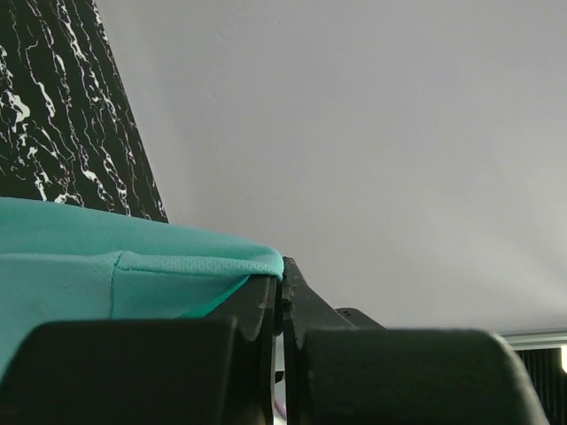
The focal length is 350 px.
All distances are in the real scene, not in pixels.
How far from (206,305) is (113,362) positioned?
10.4 cm

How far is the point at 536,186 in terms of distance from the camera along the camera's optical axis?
0.71 m

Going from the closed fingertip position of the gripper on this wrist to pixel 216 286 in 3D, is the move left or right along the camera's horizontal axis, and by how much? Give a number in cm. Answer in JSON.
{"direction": "left", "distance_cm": 2.3}

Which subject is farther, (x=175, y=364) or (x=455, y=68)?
(x=455, y=68)

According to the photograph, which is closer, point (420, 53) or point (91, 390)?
point (91, 390)

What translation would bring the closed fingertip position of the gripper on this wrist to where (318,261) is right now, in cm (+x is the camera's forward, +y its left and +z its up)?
(68.3, -8.3, -9.1)

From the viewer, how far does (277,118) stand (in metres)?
0.74

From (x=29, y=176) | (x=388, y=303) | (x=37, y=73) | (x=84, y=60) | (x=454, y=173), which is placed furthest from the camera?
(x=388, y=303)

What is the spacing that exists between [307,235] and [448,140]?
36.4cm

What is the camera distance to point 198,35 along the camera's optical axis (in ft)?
2.35

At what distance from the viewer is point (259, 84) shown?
28.61 inches

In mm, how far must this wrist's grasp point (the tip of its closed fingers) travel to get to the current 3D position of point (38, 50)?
601

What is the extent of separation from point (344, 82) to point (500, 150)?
13.71 inches

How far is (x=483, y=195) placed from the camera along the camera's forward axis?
0.73 meters

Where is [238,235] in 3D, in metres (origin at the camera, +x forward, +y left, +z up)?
(0.838, 0.111, -0.047)

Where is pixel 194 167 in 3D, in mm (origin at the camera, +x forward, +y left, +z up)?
(800, 209, 111)

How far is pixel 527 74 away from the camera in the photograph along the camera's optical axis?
655 millimetres

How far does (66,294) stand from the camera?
5.73 inches

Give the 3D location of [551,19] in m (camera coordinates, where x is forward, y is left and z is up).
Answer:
(0.623, -0.485, 0.358)

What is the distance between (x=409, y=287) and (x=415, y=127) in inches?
14.66

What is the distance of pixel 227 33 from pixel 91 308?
69.9 centimetres

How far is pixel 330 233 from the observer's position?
2.643 feet

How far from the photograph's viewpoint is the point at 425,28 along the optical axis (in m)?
0.65

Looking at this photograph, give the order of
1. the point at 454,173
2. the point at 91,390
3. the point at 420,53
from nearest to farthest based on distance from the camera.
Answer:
the point at 91,390 < the point at 420,53 < the point at 454,173

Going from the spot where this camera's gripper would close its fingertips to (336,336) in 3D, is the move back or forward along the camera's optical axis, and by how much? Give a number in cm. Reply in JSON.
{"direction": "back", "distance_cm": 11.6}

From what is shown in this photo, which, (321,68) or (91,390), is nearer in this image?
(91,390)

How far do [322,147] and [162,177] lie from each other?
14.56 inches
